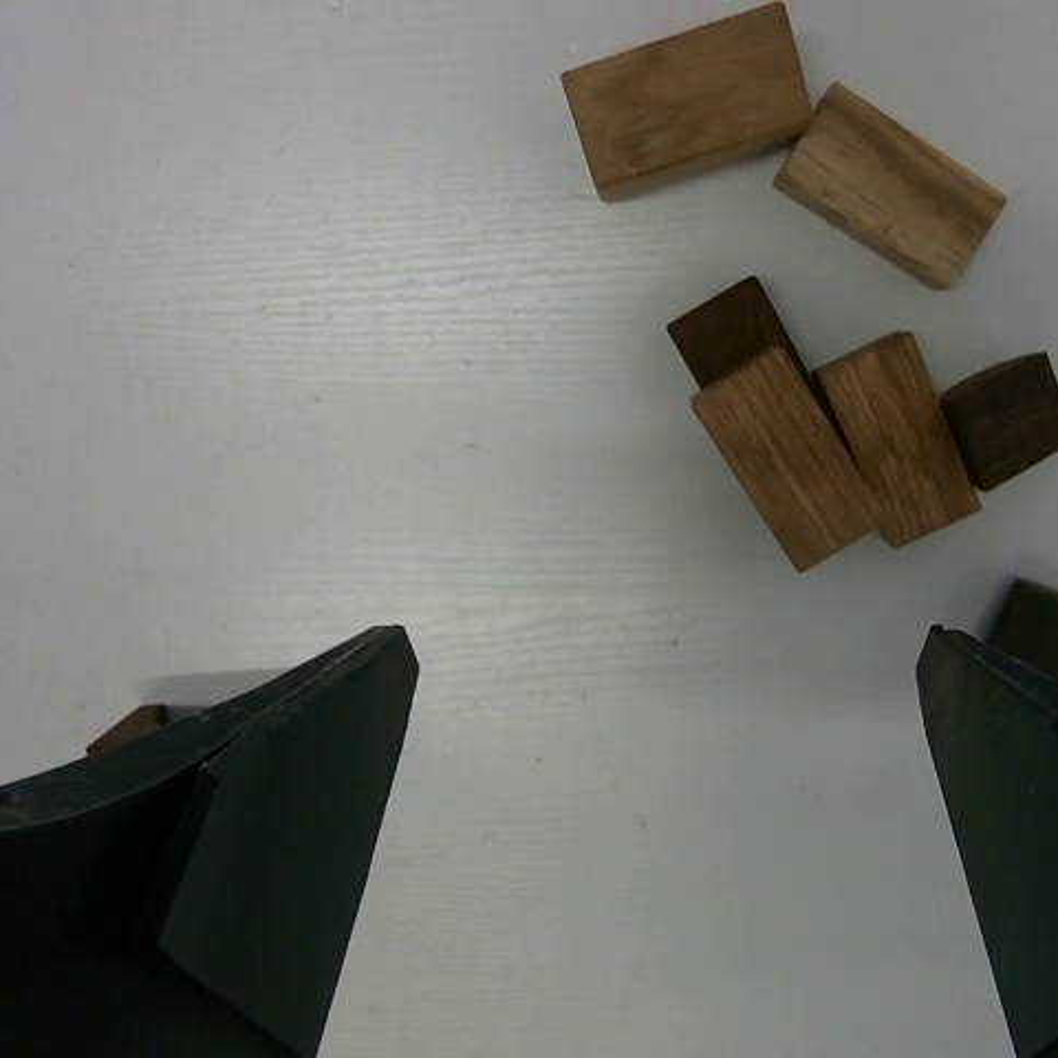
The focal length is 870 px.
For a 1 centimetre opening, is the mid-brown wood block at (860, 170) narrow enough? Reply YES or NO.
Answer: NO.
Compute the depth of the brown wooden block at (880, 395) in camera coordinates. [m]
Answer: Measured from the camera, the brown wooden block at (880, 395) is 0.253 metres away.
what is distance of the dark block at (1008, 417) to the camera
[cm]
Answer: The estimated depth of the dark block at (1008, 417) from the camera is 25.2 centimetres.
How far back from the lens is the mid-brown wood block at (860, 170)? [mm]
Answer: The mid-brown wood block at (860, 170) is at a depth of 238 millimetres.
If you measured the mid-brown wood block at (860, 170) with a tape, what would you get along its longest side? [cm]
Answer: From one end to the other, the mid-brown wood block at (860, 170) is roughly 5.8 centimetres.
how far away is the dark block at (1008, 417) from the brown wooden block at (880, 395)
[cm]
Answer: A string stretched from the brown wooden block at (880, 395) to the dark block at (1008, 417) would measure 3.8 centimetres.
